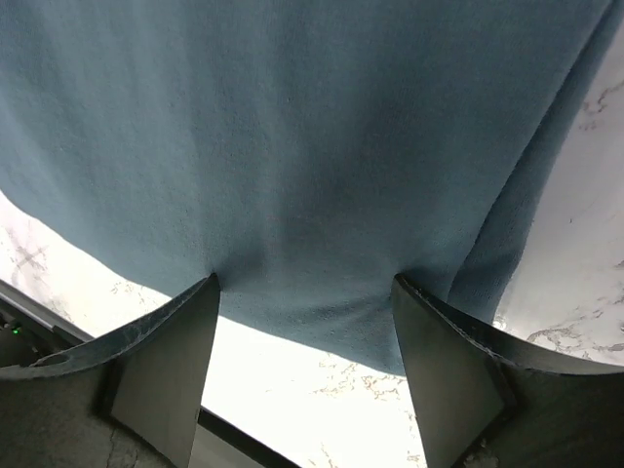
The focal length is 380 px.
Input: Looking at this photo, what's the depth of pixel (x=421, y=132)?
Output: Roughly 11 centimeters from the viewpoint.
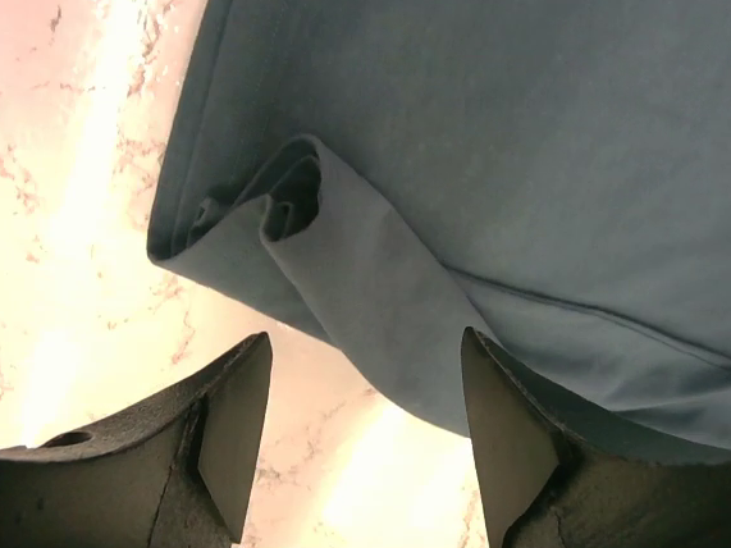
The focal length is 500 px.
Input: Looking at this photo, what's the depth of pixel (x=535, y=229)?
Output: Roughly 23 centimeters from the viewpoint.
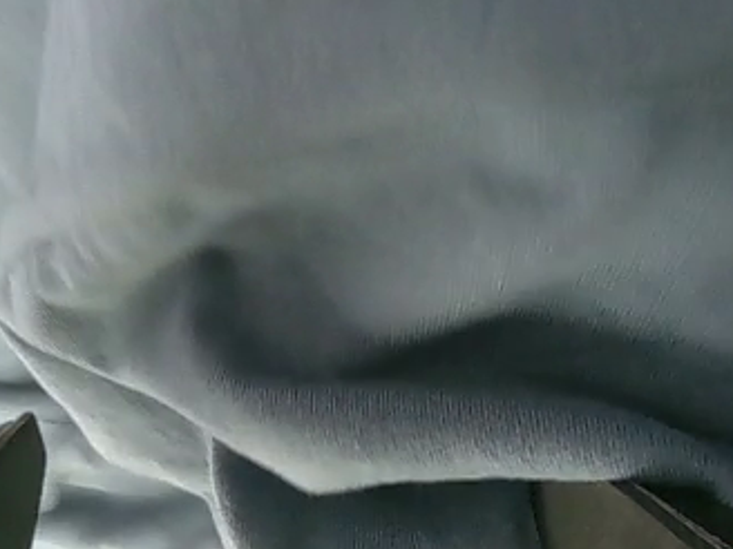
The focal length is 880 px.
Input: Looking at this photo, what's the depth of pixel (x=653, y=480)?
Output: Roughly 11 centimeters from the viewpoint.
